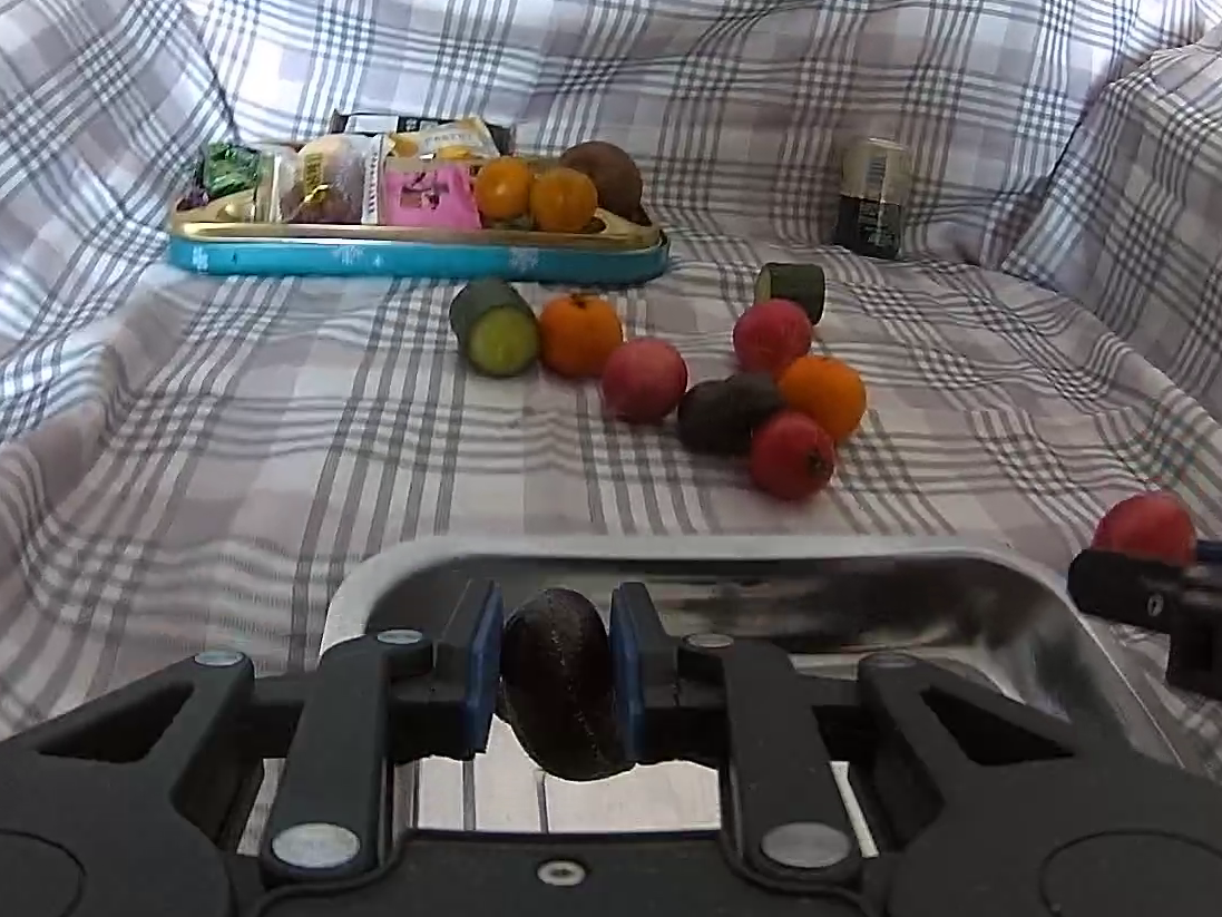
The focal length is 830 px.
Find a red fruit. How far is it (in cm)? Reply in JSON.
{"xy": [793, 451], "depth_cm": 31.3}
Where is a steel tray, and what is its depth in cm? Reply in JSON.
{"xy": [974, 607], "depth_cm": 27.3}
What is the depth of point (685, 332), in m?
0.452
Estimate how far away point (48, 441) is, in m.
0.250
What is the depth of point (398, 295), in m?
0.452
